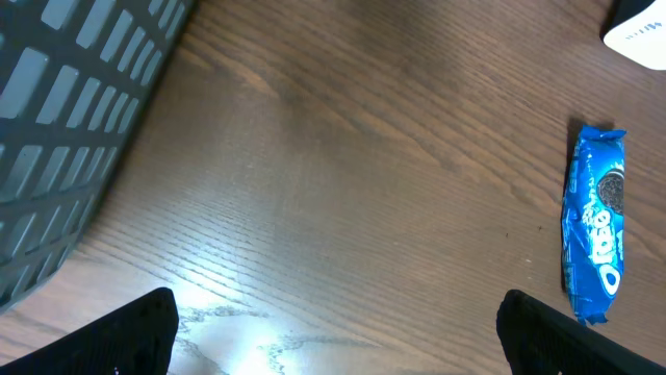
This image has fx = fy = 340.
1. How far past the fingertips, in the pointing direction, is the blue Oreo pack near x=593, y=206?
21.8 centimeters or so.
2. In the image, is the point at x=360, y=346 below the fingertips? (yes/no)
Yes.
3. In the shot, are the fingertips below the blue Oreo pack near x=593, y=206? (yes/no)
Yes.
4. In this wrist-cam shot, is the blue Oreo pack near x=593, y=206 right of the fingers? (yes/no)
Yes.
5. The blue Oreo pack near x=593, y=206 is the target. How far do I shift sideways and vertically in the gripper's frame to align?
You'd move 25.5 centimeters right and 8.9 centimeters down.
